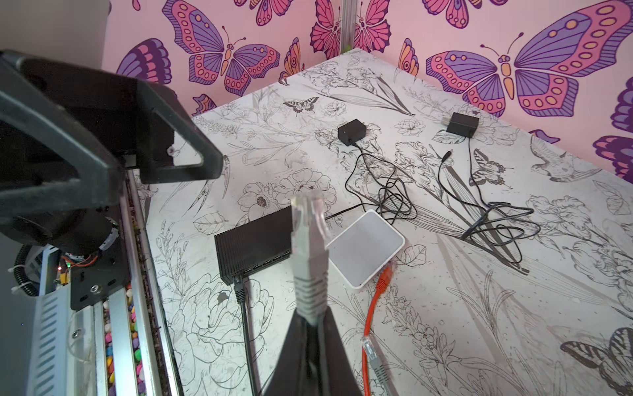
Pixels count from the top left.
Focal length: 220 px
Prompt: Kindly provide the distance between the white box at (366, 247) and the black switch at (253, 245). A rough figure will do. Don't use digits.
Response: one hundred sixty-one millimetres

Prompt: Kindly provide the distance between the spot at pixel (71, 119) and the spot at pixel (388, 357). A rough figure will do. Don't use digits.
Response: three hundred twenty-three millimetres

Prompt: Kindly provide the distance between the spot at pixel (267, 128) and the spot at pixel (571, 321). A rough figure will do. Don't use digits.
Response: five hundred fifty-seven millimetres

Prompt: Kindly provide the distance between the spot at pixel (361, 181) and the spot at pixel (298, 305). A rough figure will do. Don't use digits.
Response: three hundred forty-five millimetres

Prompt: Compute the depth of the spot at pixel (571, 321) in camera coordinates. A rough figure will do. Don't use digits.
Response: two hundred sixty-seven millimetres

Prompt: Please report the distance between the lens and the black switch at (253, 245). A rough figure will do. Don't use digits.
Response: three hundred twenty-two millimetres

